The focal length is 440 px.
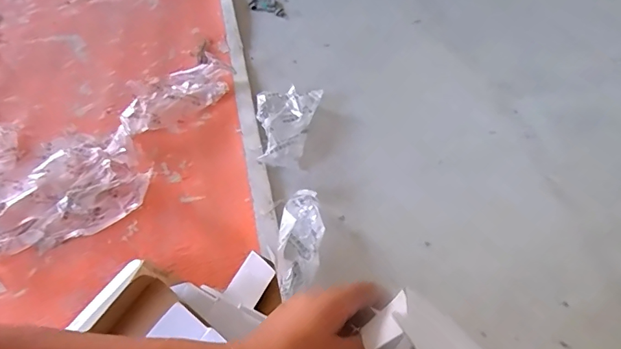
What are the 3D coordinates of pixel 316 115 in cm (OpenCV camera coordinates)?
(1.1, -11.8, 87.7)

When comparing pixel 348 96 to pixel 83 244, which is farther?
pixel 348 96

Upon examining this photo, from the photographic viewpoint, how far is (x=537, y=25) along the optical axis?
1.050 m

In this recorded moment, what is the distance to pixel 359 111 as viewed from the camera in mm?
913

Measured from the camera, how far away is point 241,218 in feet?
2.388

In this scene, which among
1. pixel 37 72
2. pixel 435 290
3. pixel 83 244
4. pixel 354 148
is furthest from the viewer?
pixel 37 72

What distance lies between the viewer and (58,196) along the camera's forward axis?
75.0 cm

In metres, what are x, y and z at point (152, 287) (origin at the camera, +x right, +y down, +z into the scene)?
(-0.175, 0.124, 0.486)

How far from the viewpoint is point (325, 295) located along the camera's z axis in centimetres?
31.4

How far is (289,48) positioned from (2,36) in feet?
2.726

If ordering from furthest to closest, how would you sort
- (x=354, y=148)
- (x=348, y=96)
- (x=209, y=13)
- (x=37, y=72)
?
(x=209, y=13) → (x=37, y=72) → (x=348, y=96) → (x=354, y=148)

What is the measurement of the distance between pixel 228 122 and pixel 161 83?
0.224m

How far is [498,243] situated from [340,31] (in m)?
0.678

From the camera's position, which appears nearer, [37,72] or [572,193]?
[572,193]

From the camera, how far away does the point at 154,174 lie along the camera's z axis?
0.803 metres

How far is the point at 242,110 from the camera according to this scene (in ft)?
3.006

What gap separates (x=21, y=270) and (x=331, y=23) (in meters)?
0.888

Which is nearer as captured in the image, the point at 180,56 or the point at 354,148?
the point at 354,148

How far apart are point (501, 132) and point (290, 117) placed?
409 mm

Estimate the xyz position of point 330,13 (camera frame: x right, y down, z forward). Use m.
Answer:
(0.056, -0.438, 1.201)

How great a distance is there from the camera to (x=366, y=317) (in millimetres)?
333

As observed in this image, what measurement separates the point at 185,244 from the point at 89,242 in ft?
0.519

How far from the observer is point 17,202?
0.730 meters
